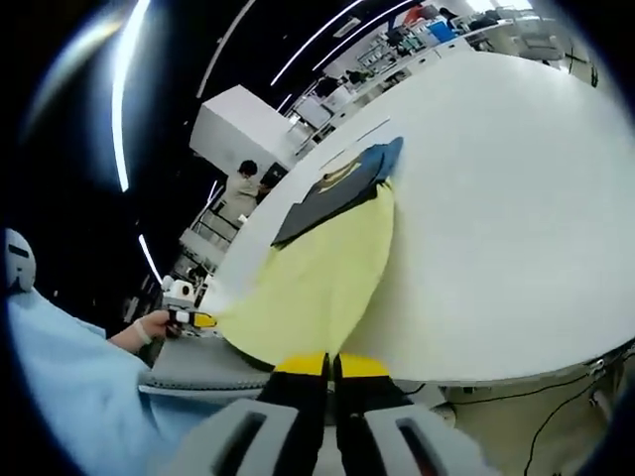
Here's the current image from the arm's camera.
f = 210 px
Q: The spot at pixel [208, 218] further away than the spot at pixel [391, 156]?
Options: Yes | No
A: Yes
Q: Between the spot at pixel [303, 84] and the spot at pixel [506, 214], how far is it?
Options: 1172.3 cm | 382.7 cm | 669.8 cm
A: 669.8 cm
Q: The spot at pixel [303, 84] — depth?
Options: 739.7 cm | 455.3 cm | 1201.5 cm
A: 455.3 cm
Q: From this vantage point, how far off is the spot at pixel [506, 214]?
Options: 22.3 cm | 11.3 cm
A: 11.3 cm
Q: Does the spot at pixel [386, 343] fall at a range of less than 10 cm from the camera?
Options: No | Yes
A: No
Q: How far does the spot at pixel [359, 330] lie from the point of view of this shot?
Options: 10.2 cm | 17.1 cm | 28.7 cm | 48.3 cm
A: 17.1 cm
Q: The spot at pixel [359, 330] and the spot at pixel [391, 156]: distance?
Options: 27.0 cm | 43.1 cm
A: 27.0 cm
